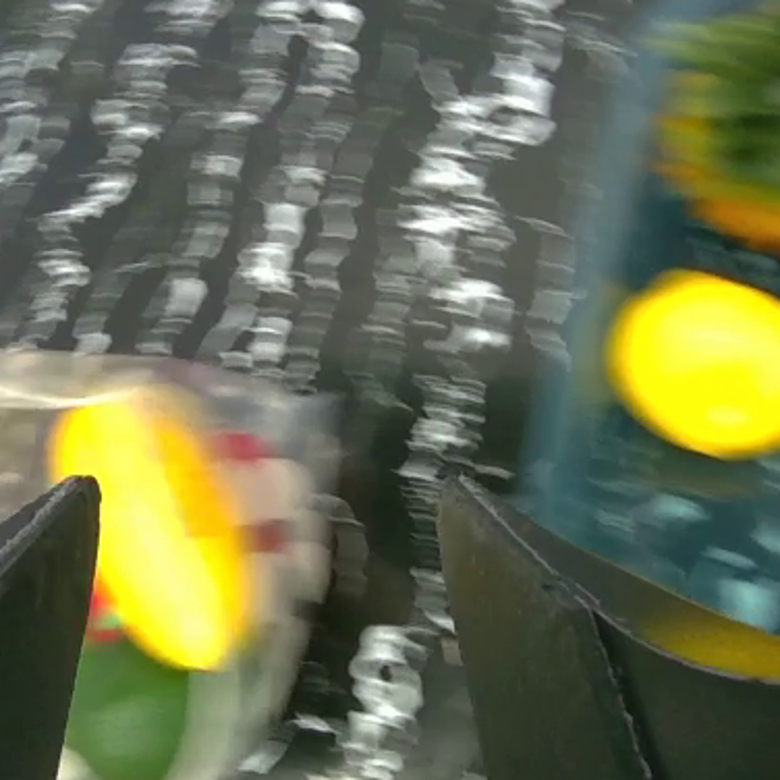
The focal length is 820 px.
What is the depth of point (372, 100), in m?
0.52
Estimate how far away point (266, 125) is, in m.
0.55
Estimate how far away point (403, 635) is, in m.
0.39
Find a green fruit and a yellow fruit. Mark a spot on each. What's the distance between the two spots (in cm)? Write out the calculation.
Green fruit: at (131, 700), depth ≈ 30.2 cm
Yellow fruit: at (727, 372), depth ≈ 32.2 cm
Difference across the image ≈ 26.4 cm
Depth difference = 32.2 − 30.2 = 2.0 cm
Total distance = √(difference across the image² + depth difference²) = √(26.4² + 2.0²) = 26.5 cm
